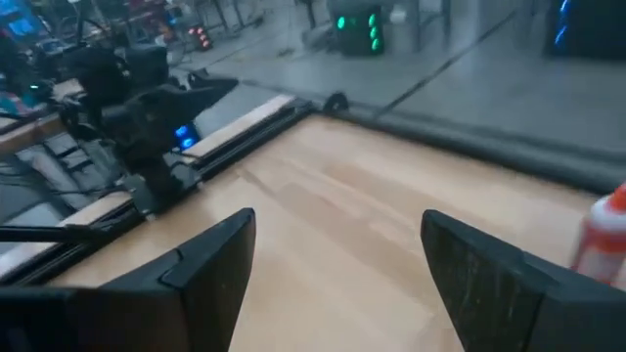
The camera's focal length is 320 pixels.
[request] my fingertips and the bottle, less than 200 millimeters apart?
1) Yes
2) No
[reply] 2
